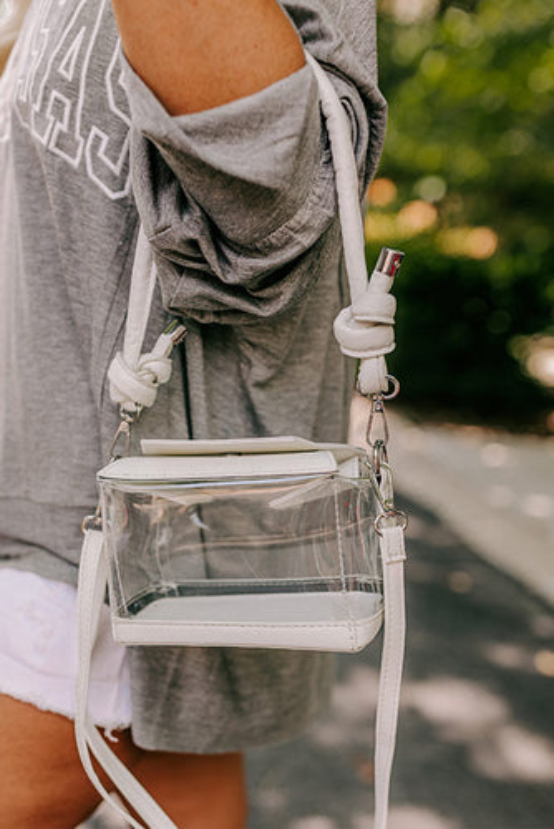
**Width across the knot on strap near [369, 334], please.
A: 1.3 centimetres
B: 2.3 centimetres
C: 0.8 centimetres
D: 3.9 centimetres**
D

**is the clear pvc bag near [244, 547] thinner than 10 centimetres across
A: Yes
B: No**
B

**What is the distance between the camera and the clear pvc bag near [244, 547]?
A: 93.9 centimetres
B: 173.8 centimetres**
A

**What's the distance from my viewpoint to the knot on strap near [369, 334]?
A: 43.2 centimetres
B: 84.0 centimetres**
B

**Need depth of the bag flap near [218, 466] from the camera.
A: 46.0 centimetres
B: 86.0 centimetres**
B

